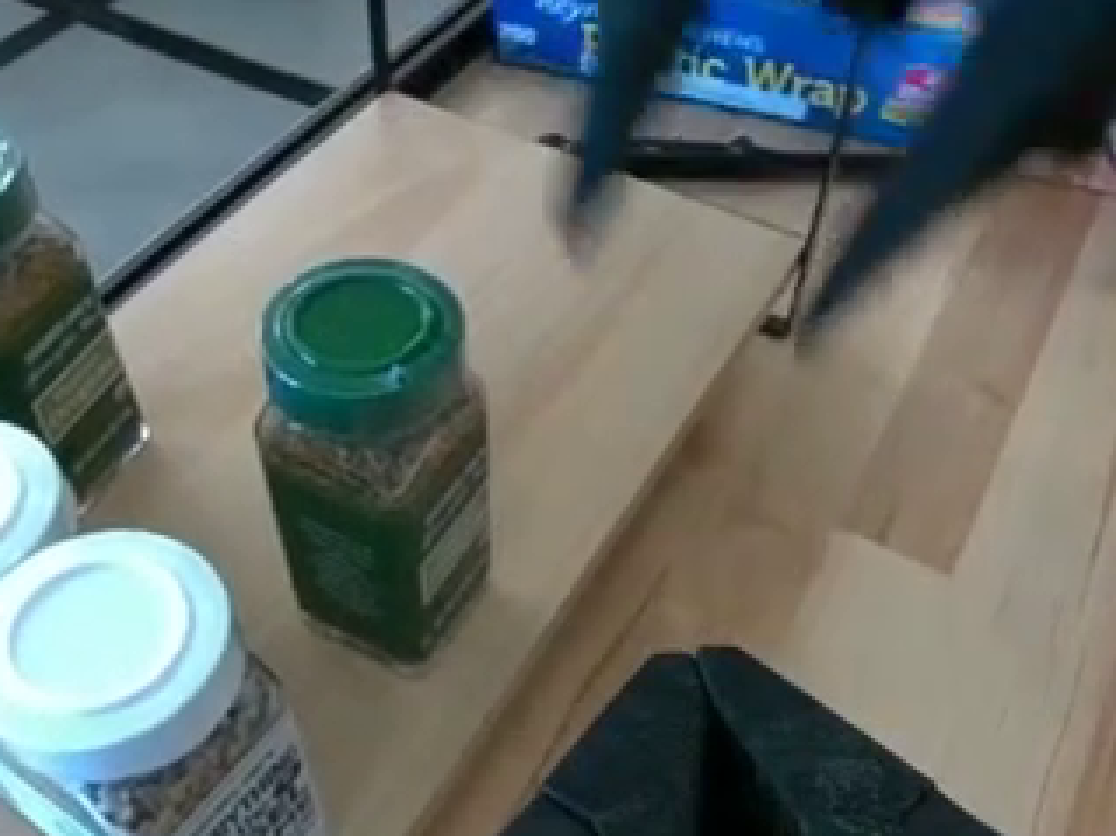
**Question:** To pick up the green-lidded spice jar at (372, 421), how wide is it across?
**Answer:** The breadth of the green-lidded spice jar at (372, 421) is about 5.3 cm.

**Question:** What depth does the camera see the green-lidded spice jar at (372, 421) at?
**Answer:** The depth of the green-lidded spice jar at (372, 421) is 24.3 cm.

